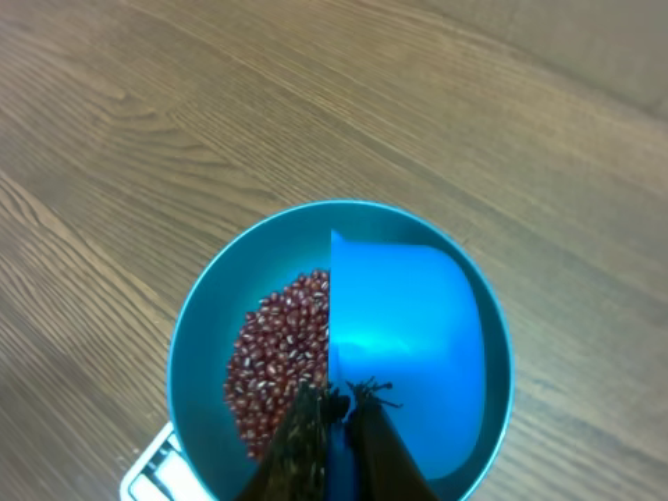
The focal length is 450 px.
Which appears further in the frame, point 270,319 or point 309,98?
point 309,98

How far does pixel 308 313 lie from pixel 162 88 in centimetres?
28.2

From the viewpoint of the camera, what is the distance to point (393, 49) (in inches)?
16.72

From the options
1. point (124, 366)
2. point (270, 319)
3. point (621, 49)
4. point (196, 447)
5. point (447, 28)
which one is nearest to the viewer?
point (196, 447)

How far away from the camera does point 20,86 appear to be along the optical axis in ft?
1.440

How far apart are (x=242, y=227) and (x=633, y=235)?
0.304m

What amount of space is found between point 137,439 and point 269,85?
30.9 centimetres

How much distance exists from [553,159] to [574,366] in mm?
169

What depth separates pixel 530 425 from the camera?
0.292m

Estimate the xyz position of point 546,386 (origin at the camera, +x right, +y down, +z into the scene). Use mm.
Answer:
(144, 92, 300)

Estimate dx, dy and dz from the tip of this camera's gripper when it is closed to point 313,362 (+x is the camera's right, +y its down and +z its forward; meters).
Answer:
(-0.015, 0.031, 0.171)

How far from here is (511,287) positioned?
32.8cm

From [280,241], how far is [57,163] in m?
0.261

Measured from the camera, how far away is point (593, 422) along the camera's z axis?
28.9 cm

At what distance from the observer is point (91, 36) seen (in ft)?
1.504

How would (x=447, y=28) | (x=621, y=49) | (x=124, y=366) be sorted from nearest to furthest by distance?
(x=124, y=366)
(x=621, y=49)
(x=447, y=28)

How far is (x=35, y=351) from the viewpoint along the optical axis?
13.24 inches

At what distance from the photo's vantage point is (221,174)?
38.4 cm

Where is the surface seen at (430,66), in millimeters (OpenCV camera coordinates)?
(90, -171, 414)

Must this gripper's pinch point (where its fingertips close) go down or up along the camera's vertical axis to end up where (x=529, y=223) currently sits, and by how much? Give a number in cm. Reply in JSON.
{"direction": "up", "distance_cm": 5.6}

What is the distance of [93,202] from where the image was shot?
1.254 ft

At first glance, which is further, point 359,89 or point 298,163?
point 359,89

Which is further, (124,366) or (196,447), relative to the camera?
(124,366)

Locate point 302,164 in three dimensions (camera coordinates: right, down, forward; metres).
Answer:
(-0.026, -0.072, 0.382)

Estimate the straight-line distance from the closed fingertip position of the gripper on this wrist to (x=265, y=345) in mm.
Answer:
180

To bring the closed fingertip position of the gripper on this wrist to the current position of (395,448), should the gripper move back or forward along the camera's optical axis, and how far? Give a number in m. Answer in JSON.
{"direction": "back", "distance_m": 0.028}

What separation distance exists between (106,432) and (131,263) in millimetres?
123
